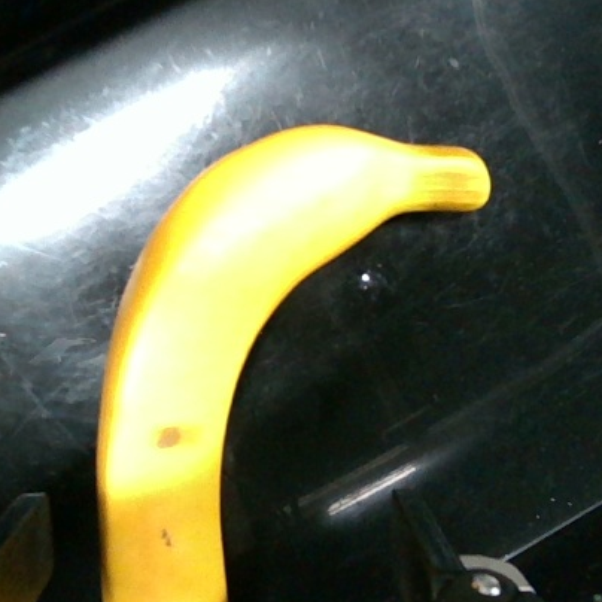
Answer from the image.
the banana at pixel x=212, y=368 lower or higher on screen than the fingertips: higher
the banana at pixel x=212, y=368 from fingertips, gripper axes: 2 millimetres to the left, then 44 millimetres up, then 18 millimetres back
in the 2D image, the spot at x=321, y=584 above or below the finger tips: below
